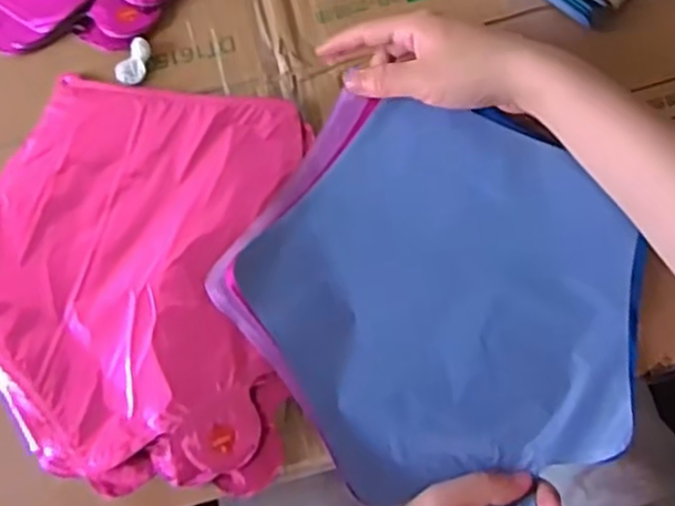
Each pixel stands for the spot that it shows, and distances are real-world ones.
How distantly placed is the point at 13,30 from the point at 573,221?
40.8cm

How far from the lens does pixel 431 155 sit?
1.583 ft

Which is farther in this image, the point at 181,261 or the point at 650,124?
the point at 181,261

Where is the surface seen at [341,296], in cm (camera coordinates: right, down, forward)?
(0.4, 2.5, 48.2)

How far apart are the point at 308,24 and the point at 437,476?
306mm

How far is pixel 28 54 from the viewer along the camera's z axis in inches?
22.00

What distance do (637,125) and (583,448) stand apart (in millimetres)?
187

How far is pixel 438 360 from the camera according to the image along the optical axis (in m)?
0.474

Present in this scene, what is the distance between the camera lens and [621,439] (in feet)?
1.471

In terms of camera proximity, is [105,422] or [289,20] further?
[289,20]

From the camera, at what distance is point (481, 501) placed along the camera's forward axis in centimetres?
44.5

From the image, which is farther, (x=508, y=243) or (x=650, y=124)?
(x=508, y=243)

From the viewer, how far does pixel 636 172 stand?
401mm

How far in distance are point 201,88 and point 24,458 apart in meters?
0.253

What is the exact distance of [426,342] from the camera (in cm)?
47.6

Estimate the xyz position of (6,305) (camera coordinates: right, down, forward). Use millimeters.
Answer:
(-201, 30, 503)

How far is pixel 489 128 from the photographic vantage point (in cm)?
47.7

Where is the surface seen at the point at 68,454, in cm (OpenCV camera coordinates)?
(-15.1, 11.3, 47.4)

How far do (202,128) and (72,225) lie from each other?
0.101m

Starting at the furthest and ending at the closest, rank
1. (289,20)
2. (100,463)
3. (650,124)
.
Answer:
(289,20)
(100,463)
(650,124)

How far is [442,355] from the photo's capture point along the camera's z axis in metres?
0.475

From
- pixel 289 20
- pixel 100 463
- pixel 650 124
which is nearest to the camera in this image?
pixel 650 124

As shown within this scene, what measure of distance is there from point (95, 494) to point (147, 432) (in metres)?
0.049
